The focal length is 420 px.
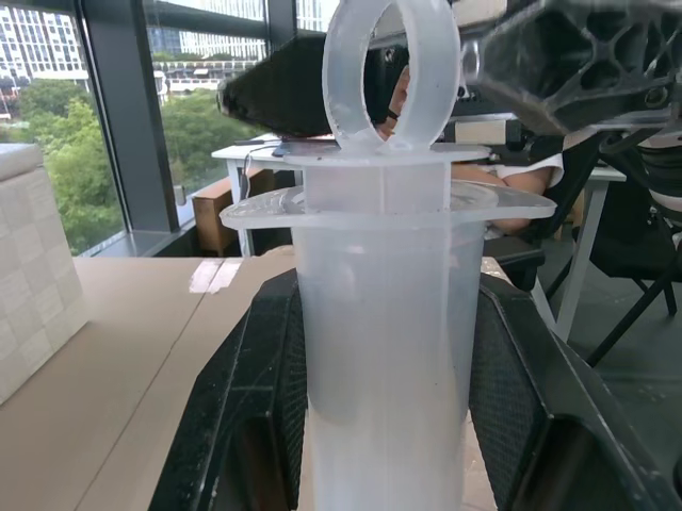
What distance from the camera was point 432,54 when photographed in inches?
2.75

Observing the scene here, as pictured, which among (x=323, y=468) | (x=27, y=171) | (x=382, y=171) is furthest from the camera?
(x=27, y=171)

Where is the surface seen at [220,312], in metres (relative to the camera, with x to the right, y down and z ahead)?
(-0.131, 0.060, 0.454)

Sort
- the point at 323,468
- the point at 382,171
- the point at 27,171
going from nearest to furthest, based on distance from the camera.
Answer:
the point at 382,171 → the point at 323,468 → the point at 27,171

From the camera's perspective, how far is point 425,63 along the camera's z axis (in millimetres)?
71

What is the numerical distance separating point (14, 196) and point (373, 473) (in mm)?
405

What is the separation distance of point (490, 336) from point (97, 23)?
4.792 feet

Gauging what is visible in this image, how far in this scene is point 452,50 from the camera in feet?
0.228

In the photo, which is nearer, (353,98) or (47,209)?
(353,98)

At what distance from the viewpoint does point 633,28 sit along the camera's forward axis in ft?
0.254

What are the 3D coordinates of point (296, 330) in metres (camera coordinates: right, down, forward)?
(-0.009, 0.014, 0.080)

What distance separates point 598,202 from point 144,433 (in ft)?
3.498

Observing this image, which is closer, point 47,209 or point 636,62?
point 636,62

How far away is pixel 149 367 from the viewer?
36.9 cm

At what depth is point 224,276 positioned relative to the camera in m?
0.530

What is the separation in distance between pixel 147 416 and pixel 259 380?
1.008 ft

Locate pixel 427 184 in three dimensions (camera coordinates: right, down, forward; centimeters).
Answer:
(1.5, -1.3, 7.2)

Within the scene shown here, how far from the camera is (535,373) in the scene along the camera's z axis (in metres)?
0.060

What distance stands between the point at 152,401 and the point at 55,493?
0.278 feet

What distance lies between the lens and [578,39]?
0.246ft

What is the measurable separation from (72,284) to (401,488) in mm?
448

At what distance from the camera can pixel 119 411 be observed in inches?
12.67

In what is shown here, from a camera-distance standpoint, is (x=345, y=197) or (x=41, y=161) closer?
(x=345, y=197)
